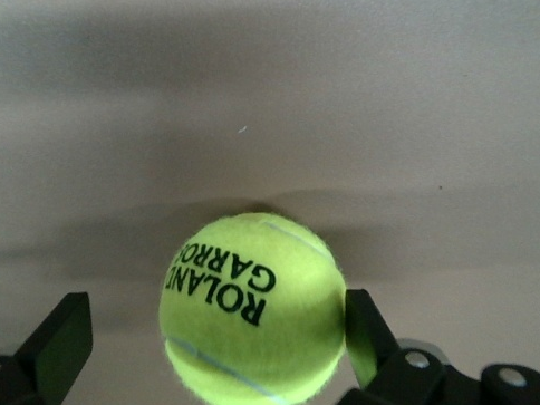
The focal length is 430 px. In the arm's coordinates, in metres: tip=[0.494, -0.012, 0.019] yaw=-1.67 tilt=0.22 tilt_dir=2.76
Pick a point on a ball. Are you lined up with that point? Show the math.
Ball: pixel (254, 306)
Spot straight below the gripper: (218, 300)
Offset right in the picture ≈ 0.015 m
Offset up in the picture ≈ 0.022 m
Picture right, in the arm's axes = (cos(yaw), sin(yaw)) = (cos(-1.67), sin(-1.67)) = (-0.099, -0.995)
Picture up, in the arm's axes = (-sin(yaw), cos(yaw)) = (0.995, -0.099)
Move = offset right × picture right + offset up × picture up = 0.015 × (-0.099, -0.995) + 0.022 × (0.995, -0.099) = (0.020, -0.017) m
Goal = tip + move = (0.494, -0.012) + (0.020, -0.017) = (0.514, -0.029) m
Distance to move = √(0.020² + (-0.017)²) = 0.026 m
Lined up (within 0.02 m)? 0.026 ≥ 0.02, so no
